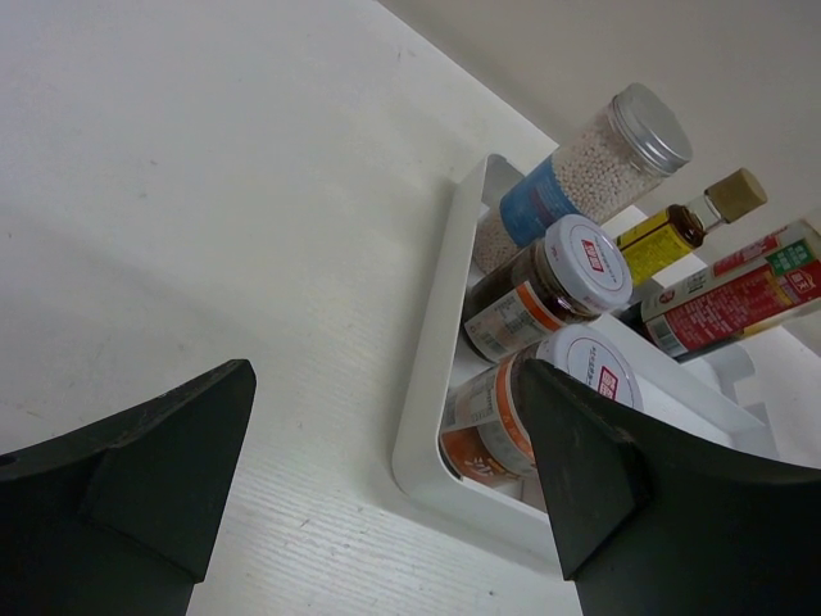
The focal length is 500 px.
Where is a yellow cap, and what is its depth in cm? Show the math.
Pixel: (736, 195)
Endpoints: (716, 207), (759, 181)
Apparent span = √((759 - 716)² + (207 - 181)²) = 50 px
Physical span ≈ 3.2 cm
Depth = focal length · physical span / apparent span = 500 · 3.2 / 50 = 32.0 cm
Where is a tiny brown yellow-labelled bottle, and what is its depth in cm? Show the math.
Pixel: (671, 234)
Endpoints: (679, 206), (702, 243)
Apparent span = √((702 - 679)² + (243 - 206)²) = 44 px
Physical span ≈ 3.1 cm
Depth = focal length · physical span / apparent span = 500 · 3.1 / 44 = 35.2 cm
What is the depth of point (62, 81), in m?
0.265
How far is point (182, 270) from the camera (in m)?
0.253
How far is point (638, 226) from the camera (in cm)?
38.1
